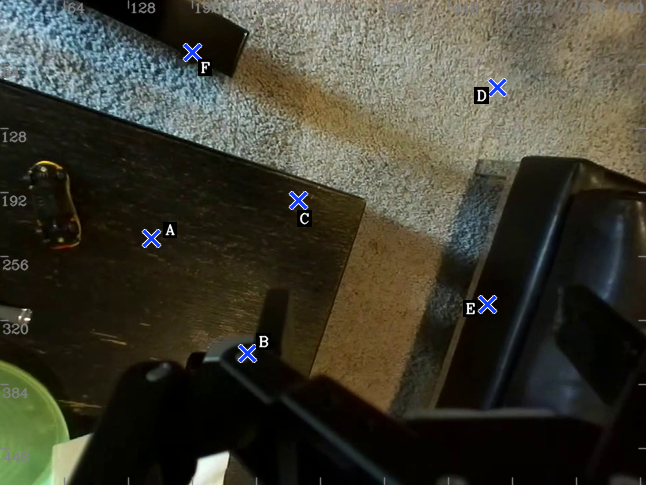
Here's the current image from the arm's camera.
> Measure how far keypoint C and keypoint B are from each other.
Keypoint C and keypoint B are 0.375m apart.
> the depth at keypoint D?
Keypoint D has a depth from the camera of 0.941m.
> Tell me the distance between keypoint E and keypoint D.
Taking depth into account, keypoint E and keypoint D are 0.434m apart.
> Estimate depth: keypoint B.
In camera coordinates, keypoint B has a depth of 0.114m.
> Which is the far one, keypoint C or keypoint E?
Of the two, keypoint C and keypoint E, the farther is keypoint E.
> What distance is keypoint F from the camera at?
The distance from the camera to keypoint F is 0.739m.
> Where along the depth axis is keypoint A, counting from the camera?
Relative to the camera, keypoint A sits at a depth of 0.459m.
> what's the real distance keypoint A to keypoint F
The segment joining keypoint A and keypoint F has a length of 0.395m.
